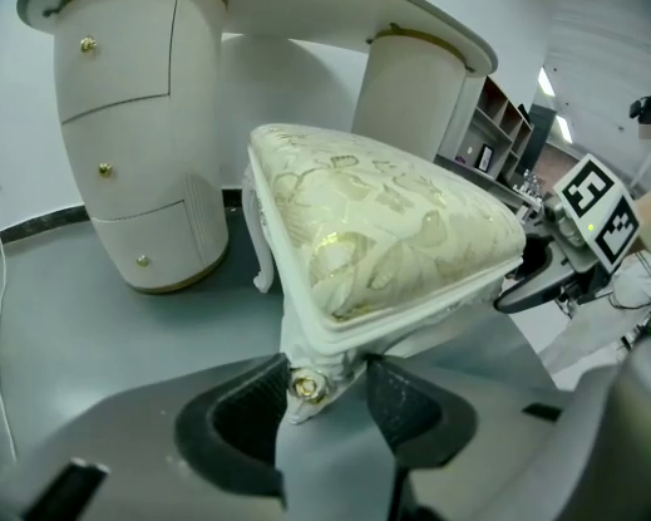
Which is closer to the camera if you compare point (188, 162) and point (206, 257)?

point (188, 162)

Camera distance of point (442, 114)?

43.6 cm

In terms of distance from the camera, does point (270, 296) exceed point (216, 357)? Return a boolean.

true

Is point (241, 141) in excess of 200 cm from the lens? Return a boolean.

false

What's the distance to point (191, 322) from the camera position?

43.0 cm

